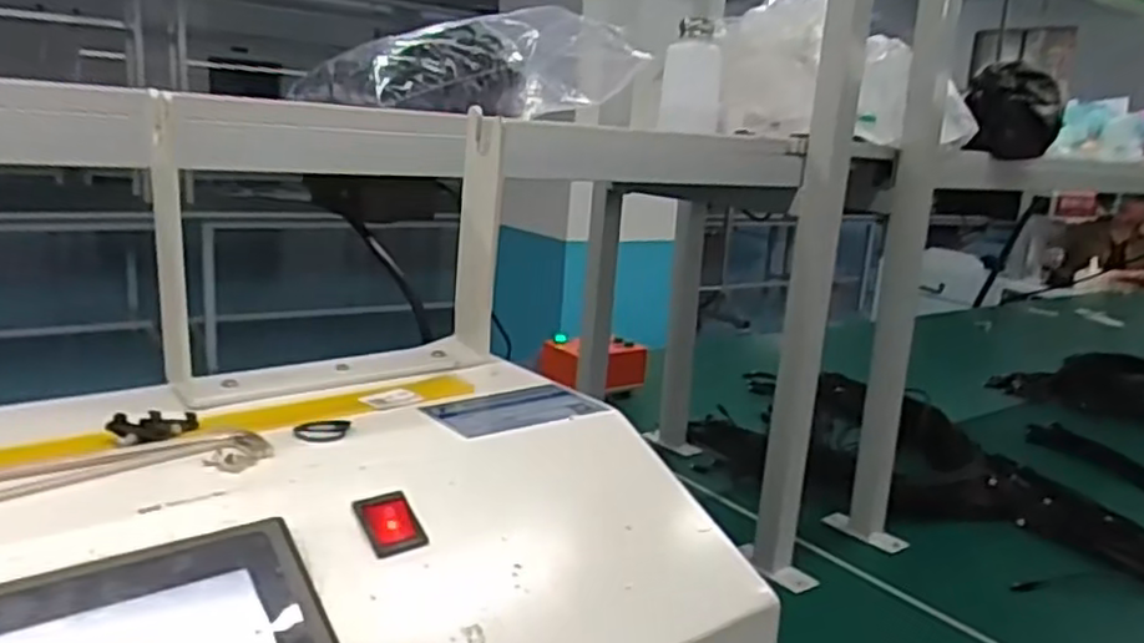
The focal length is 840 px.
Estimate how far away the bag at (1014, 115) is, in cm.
104.9
